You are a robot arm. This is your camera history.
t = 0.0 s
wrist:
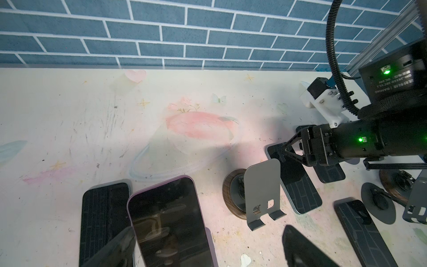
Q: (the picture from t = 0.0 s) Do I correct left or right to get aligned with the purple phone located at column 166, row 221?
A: left
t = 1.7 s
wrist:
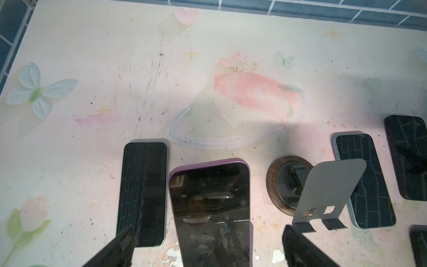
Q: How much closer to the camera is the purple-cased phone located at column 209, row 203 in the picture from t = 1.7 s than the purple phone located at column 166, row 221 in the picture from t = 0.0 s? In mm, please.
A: 28 mm
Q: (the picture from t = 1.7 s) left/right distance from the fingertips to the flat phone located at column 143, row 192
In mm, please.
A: 100 mm left
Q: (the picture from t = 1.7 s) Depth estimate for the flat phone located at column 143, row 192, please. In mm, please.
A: 237 mm
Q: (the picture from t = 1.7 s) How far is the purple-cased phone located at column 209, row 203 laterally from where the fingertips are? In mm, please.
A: 3 mm right
